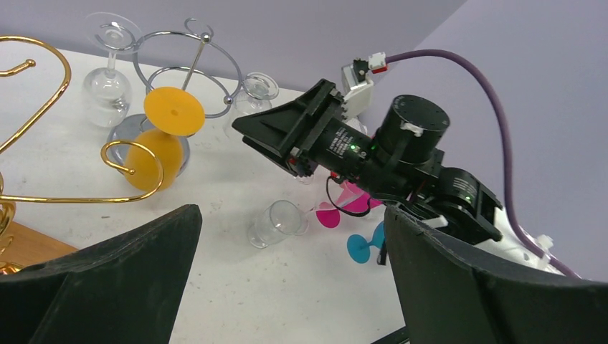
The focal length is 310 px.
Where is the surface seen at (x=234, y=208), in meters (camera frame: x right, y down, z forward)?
(-0.142, 0.068, 0.654)

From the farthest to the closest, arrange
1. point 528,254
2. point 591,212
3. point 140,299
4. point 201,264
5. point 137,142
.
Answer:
point 591,212
point 201,264
point 137,142
point 528,254
point 140,299

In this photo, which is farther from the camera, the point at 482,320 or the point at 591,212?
the point at 591,212

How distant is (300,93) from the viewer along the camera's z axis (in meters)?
0.952

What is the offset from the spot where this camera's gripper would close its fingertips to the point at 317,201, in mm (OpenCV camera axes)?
(43, 48, 635)

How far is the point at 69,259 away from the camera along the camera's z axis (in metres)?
0.082

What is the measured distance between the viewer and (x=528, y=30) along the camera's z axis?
702 millimetres

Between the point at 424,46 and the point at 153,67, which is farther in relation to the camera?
the point at 424,46

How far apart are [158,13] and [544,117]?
2.780 ft

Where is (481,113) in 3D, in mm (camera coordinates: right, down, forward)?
(459, -160, 789)

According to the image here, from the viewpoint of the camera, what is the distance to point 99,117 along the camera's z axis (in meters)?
0.503

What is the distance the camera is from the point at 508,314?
0.059m

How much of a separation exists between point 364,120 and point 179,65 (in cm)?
62.9

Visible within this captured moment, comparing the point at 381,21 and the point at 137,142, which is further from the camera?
the point at 381,21

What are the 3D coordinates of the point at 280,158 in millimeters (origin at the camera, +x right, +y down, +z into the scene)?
(-27, -21, 384)

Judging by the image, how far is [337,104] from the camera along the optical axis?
0.342 metres

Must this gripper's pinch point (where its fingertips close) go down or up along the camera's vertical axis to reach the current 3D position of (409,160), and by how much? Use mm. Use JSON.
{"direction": "up", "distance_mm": 32}

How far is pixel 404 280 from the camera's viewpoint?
0.118 meters

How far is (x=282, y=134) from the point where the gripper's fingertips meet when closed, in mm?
211

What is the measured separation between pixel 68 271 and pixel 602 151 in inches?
33.42

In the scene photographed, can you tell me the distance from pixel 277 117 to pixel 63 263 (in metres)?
0.295

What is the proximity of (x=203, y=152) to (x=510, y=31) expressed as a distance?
771 millimetres

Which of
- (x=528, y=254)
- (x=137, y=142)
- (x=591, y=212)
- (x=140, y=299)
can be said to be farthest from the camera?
(x=591, y=212)

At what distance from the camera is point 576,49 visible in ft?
2.093

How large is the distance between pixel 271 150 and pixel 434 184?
0.176m

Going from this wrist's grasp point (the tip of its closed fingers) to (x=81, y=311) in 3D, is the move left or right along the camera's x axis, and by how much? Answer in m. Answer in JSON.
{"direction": "left", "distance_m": 0.045}

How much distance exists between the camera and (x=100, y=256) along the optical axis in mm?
83
